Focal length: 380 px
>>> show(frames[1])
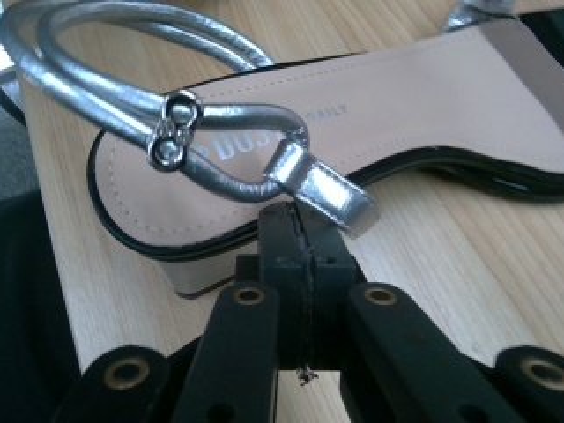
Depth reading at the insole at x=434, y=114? roughly 0.152 m
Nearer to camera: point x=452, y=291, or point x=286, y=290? point x=286, y=290
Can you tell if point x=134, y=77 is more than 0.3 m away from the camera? no
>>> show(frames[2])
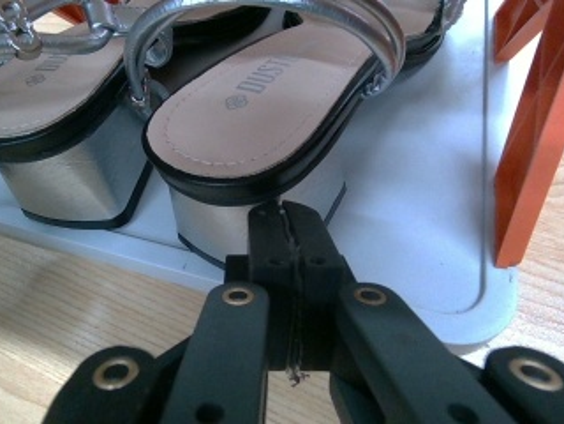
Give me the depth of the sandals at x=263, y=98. roughly 0.093 m
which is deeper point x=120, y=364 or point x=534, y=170 point x=534, y=170
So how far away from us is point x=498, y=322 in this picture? roughly 0.122 m
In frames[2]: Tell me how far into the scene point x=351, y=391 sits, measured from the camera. roughly 0.070 m
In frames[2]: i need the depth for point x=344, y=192 roughly 0.155 m
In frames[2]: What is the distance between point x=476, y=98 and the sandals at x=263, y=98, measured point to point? roughly 0.127 m
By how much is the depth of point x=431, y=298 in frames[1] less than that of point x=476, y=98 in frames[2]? 0.032 m
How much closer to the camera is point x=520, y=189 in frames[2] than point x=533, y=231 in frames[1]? 0.034 m
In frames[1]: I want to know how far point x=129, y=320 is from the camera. roughly 0.140 m
